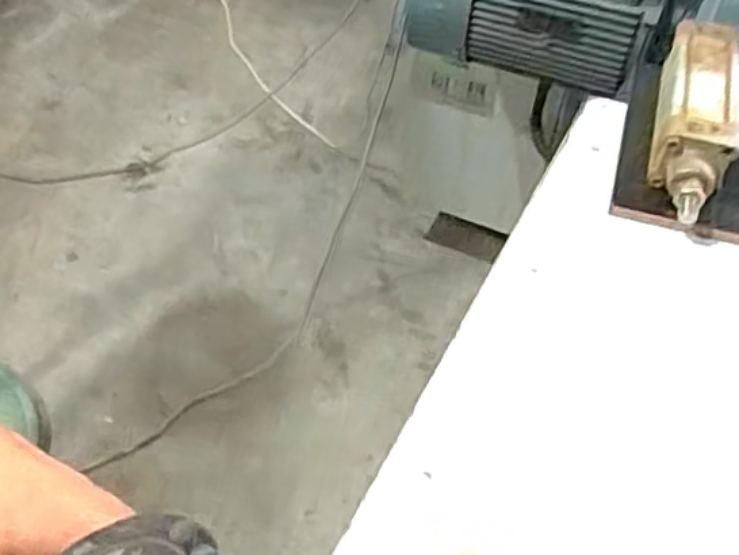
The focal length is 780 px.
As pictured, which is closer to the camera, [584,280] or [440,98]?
[584,280]

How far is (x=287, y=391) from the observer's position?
1553 mm

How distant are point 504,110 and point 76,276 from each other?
1.059m

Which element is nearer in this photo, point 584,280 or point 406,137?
point 584,280

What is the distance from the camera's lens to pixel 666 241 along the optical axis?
74.8 cm

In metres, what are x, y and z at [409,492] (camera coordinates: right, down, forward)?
(0.028, 0.155, 0.573)

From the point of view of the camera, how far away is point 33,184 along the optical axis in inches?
79.36

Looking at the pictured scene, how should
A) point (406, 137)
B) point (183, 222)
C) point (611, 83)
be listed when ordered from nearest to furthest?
point (611, 83) < point (406, 137) < point (183, 222)

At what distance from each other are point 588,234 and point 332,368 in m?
0.941

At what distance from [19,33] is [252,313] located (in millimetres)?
1463

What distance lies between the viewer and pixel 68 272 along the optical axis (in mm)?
1812

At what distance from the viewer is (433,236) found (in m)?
1.907

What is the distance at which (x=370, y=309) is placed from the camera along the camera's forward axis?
5.779 feet

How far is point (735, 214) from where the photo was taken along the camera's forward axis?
29.35 inches

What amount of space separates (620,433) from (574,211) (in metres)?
0.230

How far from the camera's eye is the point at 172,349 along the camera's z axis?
170.0cm

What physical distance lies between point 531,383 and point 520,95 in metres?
0.880

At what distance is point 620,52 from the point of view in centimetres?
96.5

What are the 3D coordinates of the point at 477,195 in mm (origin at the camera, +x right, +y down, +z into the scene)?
(237, -182, 1729)

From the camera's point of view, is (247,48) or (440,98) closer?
(440,98)

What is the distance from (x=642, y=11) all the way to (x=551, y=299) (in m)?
0.430

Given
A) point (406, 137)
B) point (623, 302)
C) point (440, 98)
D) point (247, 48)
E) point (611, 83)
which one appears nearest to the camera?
point (623, 302)

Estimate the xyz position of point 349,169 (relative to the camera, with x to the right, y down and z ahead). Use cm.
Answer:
(-5.0, -27.4, 196.4)
